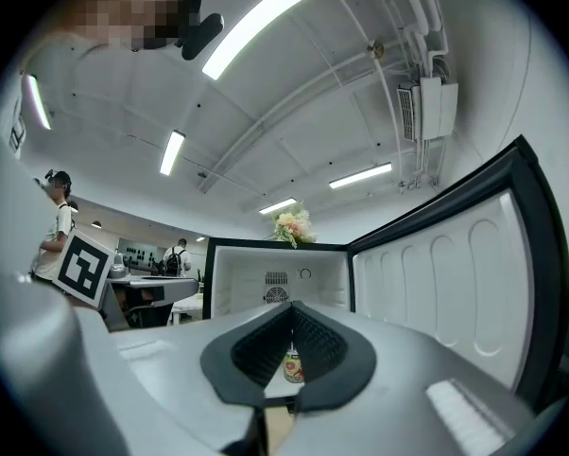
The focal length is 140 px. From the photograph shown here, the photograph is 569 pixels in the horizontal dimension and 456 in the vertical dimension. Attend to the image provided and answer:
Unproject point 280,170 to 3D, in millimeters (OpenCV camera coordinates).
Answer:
(-111, -1392, 3344)

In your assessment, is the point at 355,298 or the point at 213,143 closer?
the point at 355,298

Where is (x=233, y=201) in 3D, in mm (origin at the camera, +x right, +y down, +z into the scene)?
(-1704, -907, 4656)

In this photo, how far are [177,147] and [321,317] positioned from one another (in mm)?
2704

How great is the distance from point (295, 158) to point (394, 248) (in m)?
3.12

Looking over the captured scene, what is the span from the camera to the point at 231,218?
464.0cm

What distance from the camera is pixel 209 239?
35.3cm

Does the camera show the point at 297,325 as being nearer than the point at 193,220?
Yes

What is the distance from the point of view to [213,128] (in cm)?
226.3

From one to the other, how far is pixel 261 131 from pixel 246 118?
1.188 ft

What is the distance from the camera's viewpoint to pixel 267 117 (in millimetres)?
2085

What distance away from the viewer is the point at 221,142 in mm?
2588

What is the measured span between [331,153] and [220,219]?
12.102 feet

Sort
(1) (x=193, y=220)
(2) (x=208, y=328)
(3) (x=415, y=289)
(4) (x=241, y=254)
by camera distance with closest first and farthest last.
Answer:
(2) (x=208, y=328) → (3) (x=415, y=289) → (4) (x=241, y=254) → (1) (x=193, y=220)

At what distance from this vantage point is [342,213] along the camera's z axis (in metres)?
4.13

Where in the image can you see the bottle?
[292,366]

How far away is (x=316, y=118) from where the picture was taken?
206.2cm

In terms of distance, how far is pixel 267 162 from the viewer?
3082mm
